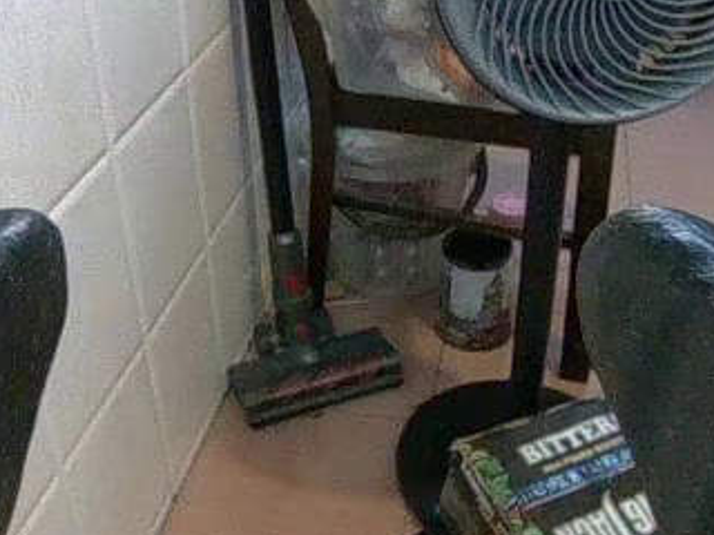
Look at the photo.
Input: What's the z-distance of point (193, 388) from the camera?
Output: 1028 mm from the camera.
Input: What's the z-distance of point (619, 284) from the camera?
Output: 97 mm from the camera.
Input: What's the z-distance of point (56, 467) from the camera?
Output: 749 mm from the camera.
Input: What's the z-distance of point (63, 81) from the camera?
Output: 680 mm from the camera.
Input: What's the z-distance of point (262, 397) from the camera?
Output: 1105 mm from the camera.
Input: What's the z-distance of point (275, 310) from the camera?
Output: 1178 mm from the camera.
